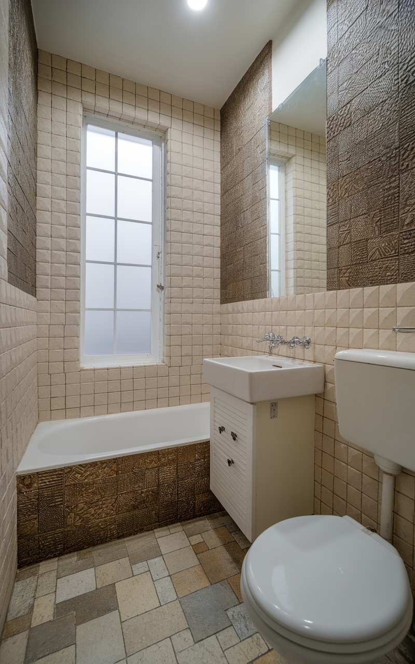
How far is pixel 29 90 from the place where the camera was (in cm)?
169

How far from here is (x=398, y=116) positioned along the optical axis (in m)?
1.10

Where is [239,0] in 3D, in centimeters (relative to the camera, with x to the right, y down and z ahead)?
(18, -182, 164)

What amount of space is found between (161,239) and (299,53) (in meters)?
1.40

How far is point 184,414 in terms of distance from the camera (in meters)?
2.32

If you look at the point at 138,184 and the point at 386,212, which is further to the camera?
the point at 138,184

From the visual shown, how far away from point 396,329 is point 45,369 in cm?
200

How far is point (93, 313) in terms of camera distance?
2.22 metres

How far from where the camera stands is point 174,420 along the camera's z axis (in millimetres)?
2285

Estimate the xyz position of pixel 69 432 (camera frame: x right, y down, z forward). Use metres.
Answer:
(-0.90, 0.66, 1.94)

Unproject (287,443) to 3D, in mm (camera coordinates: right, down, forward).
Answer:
(361, 505, 1354)

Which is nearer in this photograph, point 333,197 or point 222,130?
point 333,197

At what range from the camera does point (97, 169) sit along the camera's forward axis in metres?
2.21

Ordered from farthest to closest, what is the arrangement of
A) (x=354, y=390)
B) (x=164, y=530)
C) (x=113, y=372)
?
(x=113, y=372), (x=164, y=530), (x=354, y=390)

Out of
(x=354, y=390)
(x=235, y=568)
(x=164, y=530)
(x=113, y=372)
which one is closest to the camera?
(x=354, y=390)

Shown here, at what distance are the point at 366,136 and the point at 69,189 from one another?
70.6 inches

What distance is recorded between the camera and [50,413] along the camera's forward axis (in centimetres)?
201

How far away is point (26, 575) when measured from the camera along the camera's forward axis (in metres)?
1.32

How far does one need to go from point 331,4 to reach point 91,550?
290cm

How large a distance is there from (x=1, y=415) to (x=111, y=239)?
1.55m

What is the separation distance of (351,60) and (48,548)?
261 centimetres

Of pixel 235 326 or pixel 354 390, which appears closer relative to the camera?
pixel 354 390

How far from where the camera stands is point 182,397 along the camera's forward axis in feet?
7.88
